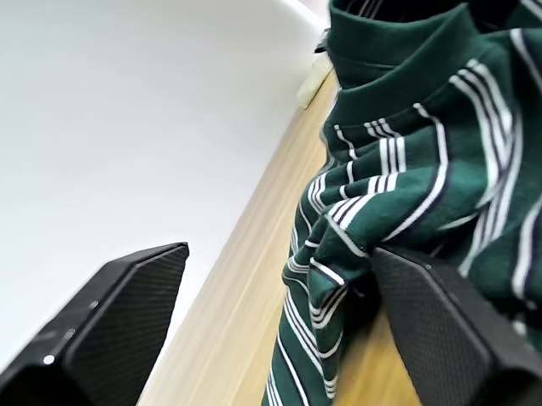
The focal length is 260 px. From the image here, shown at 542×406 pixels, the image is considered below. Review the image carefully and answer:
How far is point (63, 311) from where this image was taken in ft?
0.18

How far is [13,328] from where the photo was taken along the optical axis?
46.5 centimetres

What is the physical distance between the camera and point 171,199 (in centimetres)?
61.0

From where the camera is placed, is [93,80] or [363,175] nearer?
[363,175]

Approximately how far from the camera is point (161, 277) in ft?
0.26

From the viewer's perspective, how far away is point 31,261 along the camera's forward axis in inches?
19.18

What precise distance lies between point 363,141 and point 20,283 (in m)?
0.65

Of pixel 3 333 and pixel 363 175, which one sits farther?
pixel 3 333

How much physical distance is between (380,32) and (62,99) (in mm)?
652

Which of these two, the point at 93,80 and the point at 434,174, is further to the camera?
the point at 93,80

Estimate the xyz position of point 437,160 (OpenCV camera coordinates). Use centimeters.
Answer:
(5.8, -1.5, 9.1)

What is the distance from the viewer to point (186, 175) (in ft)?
2.07

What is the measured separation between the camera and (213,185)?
0.66 metres

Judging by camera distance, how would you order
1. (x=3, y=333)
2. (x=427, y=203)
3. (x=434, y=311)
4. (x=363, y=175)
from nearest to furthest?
1. (x=434, y=311)
2. (x=427, y=203)
3. (x=363, y=175)
4. (x=3, y=333)

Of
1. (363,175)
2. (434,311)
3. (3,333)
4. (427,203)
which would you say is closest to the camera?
(434,311)

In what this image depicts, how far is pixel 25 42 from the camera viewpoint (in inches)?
20.46

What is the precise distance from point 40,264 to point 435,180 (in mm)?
654

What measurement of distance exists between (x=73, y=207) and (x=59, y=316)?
1.929 ft

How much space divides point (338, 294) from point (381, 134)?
0.07 meters

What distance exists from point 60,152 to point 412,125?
2.096ft

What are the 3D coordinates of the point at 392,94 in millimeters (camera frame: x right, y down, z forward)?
(47, -42, 102)

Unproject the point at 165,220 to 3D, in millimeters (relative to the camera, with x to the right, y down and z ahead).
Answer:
(-244, 40, 600)

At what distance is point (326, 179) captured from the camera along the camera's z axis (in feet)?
0.43
